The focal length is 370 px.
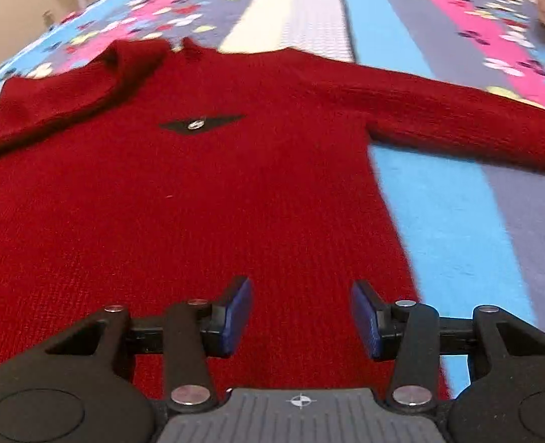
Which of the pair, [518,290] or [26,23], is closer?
[518,290]

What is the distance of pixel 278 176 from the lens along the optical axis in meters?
0.287

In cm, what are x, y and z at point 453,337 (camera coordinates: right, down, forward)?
(4.5, 3.0, 8.3)

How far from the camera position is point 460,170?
11.63 inches

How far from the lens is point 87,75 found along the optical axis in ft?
1.383

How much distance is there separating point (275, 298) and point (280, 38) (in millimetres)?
468

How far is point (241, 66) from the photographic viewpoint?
416 mm

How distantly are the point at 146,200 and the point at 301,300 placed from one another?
0.149 metres

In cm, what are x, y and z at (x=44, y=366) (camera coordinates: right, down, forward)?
(-4.6, 2.9, 6.1)

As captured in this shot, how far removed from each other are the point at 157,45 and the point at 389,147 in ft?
1.107

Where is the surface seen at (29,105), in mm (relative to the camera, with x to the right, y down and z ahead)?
(-314, -141, 391)

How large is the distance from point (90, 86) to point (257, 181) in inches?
11.49

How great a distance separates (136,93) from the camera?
412mm

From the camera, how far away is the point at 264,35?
1.836ft

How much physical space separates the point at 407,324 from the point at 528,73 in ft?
1.881

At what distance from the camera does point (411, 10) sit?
65.5 cm

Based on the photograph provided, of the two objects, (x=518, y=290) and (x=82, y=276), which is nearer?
(x=518, y=290)

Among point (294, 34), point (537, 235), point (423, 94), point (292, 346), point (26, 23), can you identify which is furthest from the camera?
point (26, 23)

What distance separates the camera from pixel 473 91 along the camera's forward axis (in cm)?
34.0

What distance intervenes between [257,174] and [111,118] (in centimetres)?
20.3

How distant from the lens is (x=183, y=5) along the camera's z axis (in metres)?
0.766

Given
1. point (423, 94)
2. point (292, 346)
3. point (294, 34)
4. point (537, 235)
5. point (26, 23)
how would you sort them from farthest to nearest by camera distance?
1. point (26, 23)
2. point (294, 34)
3. point (423, 94)
4. point (537, 235)
5. point (292, 346)
